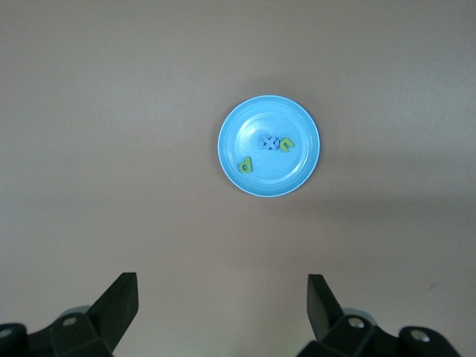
Q1. Width across the blue plate located at x=268, y=137, please.
A1. Roughly 19.8 cm.

Q2. What is the distance between the camera and the blue plate located at x=268, y=137?
A2. Somewhere near 58.0 cm.

Q3. The small green foam letter located at x=245, y=167 is how far from the camera?
A3. Its depth is about 59.5 cm.

